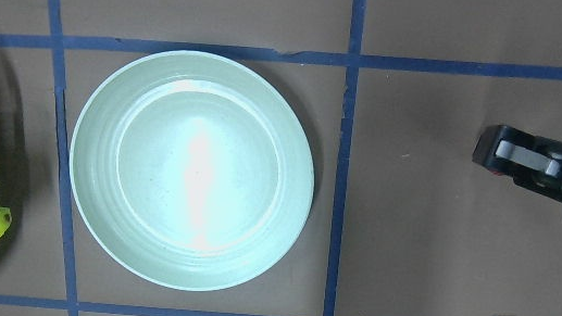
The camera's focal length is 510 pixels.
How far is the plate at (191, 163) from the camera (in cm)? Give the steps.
Actual span ≈ 19.3 cm
Edges: (71, 171), (312, 171)
Apparent span = 312 - 71 = 241 px
Distance from the camera = focal length * actual span / apparent span = 510 * 19.3 / 241 = 40.8 cm
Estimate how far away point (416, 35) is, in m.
0.393
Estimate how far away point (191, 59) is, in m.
0.383
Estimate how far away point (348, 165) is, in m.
0.423
